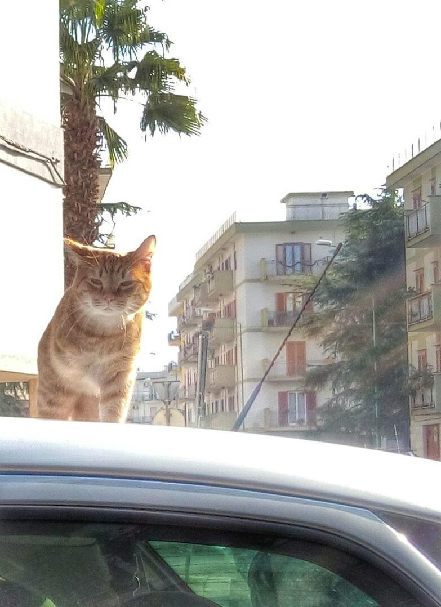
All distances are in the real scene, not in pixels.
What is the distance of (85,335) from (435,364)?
33.2 meters

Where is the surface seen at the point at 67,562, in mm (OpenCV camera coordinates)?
(-179, 304, 1366)

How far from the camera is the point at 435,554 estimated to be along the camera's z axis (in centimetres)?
131

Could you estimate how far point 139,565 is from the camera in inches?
54.9

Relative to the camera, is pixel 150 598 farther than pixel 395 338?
No

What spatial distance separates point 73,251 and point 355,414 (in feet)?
126

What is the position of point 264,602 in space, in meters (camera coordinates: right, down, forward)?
(0.05, 0.35, 1.38)

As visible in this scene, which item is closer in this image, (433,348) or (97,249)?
(97,249)

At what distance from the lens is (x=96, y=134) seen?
15.4 meters

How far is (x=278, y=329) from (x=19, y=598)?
5483cm

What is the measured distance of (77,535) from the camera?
1353 mm

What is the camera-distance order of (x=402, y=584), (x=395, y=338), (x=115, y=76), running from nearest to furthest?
(x=402, y=584) → (x=115, y=76) → (x=395, y=338)

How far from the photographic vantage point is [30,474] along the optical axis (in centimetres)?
133

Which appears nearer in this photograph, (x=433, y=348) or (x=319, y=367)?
(x=433, y=348)

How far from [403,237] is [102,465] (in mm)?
41828

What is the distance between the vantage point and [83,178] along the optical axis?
14852mm

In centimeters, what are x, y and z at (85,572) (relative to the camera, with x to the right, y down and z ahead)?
(-16, 32, 137)

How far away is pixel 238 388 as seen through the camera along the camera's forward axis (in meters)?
55.5

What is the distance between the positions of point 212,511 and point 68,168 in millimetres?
13944

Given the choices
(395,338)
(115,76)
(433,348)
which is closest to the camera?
(115,76)

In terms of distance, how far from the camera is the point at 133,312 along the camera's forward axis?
518 centimetres

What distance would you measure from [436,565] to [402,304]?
140ft

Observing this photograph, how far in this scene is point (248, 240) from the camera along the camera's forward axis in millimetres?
56562
